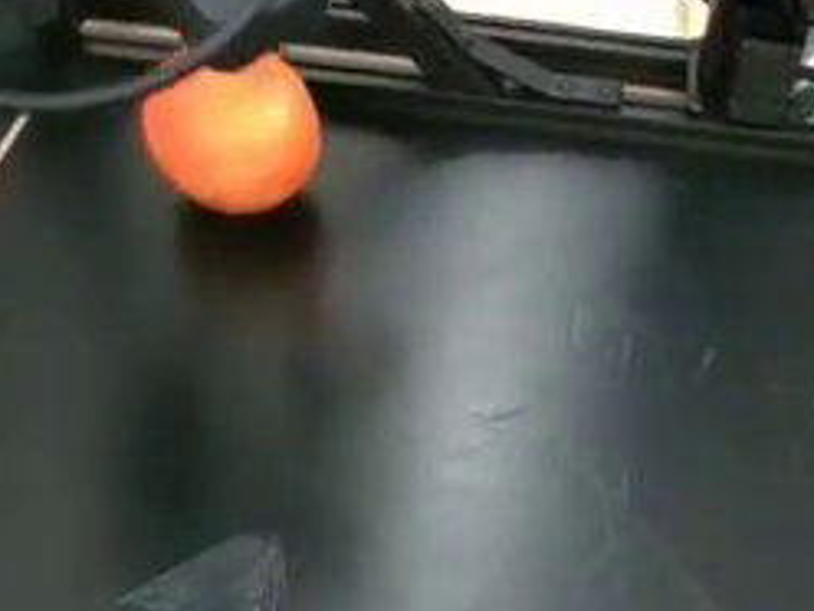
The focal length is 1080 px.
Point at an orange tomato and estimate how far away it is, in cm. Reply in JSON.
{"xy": [234, 119], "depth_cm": 44.1}
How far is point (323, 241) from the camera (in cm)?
48.5
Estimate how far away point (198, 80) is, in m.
0.45
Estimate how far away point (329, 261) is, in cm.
47.8
